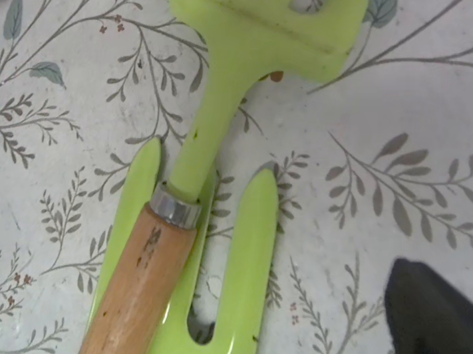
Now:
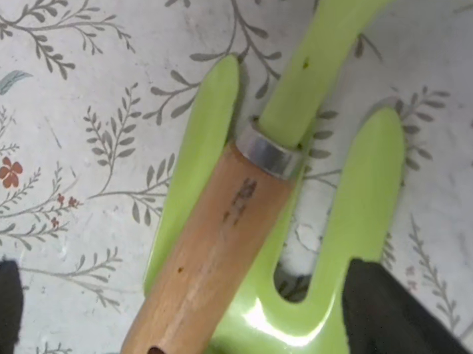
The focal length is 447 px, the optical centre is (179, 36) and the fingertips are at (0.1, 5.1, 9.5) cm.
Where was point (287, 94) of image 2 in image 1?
[185, 159]
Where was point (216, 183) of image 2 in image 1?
[134, 236]
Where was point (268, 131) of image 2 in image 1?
[172, 190]
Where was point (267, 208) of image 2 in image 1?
[172, 253]
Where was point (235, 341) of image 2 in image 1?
out of view
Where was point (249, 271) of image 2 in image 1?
[164, 316]
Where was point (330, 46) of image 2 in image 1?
[214, 121]
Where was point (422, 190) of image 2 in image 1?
[296, 235]
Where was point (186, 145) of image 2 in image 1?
[119, 215]
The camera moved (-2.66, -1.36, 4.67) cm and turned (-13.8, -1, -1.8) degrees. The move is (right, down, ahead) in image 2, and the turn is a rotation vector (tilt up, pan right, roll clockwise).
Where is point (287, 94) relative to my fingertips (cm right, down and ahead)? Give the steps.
Same point in image 1: (185, 159)
Lens distortion: small
Without the rotation = (185, 159) rotated by (13.8, 1, 1.8) degrees = (190, 49)
Shift in x = 190 − 287 = -97 px
Pixels from centre = 190 − 179 = 11 px
Depth = (focal length × move right − pixels from centre × move ahead) / shift = (447 × (-2.66) − 11 × 4.67) / (-97) = (-1189.02 − 51.37) / (-97) = -1240.39 / (-97) = 12.8 cm
Right of the camera = (x − centre x) × depth / focal length = (287 − 179) × 12.8 / 447 = 3.1 cm
Down from the camera = (y − centre y) × depth / focal length = (94 − 36) × 12.8 / 447 = 1.7 cm
Offset = (right, down, depth) − fingertips = (3.1, 1.7, 12.8) − (0.1, 5.1, 9.5) = (3.0, -3.4, 3.3) cm
If I closed now, would that point be between the fingertips? no
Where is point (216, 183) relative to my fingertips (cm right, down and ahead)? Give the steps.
Same point in image 1: (134, 236)
Lens distortion: small
Without the rotation = (134, 236) rotated by (13.8, 1, 1.8) degrees = (141, 116)
Shift in x = 141 − 216 = -75 px
Pixels from centre = 141 − 179 = -38 px
Depth = (focal length × move right − pixels from centre × move ahead) / shift = (447 × (-2.66) − (-38) × 4.67) / (-75) = (-1189.02 − (-177.46)) / (-75) = -1011.56 / (-75) = 13.5 cm
Right of the camera ≈ 1.1 cm
Down from the camera ≈ 4.2 cm
Offset = (right, down, depth) − fingertips = (1.1, 4.2, 13.5) − (0.1, 5.1, 9.5) = (1.0, -0.9, 4.0) cm
If I closed now, would that point be between the fingertips? no
